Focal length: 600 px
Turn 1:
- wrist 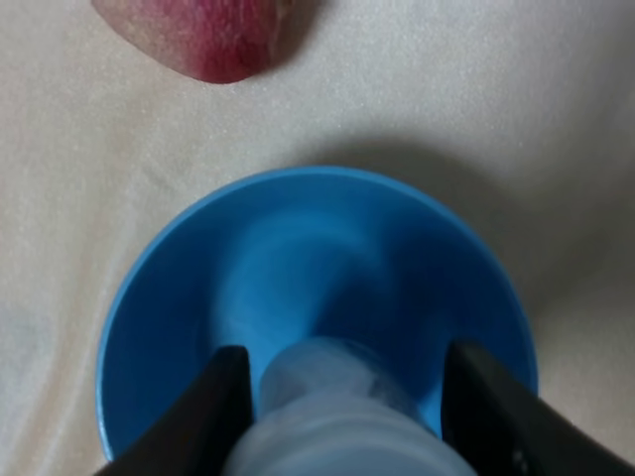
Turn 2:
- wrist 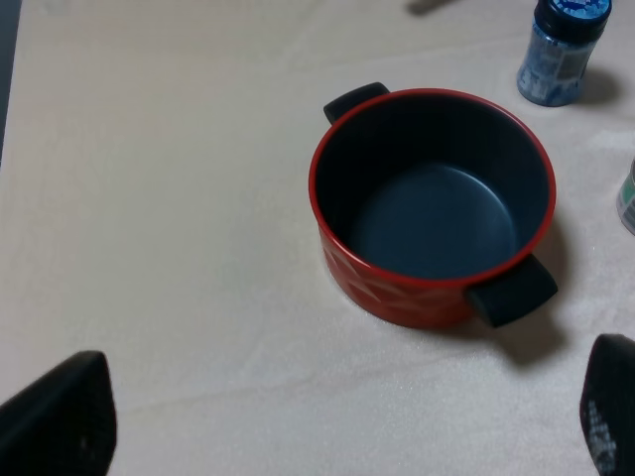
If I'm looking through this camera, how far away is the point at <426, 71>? It's roughly 49.7 cm from the lens.
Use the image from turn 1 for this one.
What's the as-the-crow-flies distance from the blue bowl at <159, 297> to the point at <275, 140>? Looks like 6.9 cm.
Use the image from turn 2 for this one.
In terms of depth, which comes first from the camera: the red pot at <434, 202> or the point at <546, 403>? the point at <546, 403>
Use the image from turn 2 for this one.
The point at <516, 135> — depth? The depth is 37.7 cm.
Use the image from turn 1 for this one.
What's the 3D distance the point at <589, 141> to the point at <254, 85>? Around 11.4 cm.
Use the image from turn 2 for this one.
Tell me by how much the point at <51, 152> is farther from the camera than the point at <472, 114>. About 7.9 cm.
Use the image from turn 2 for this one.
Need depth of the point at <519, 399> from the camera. The point at <519, 399> sits about 35.6 cm away.
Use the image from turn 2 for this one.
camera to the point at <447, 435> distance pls 34.8 cm, roughly.
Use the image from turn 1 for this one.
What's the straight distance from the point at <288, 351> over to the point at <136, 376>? It comes to 5.0 cm.
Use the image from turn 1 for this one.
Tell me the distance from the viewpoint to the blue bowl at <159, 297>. About 16.8 cm.
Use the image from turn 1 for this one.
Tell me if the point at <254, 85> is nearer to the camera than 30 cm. yes
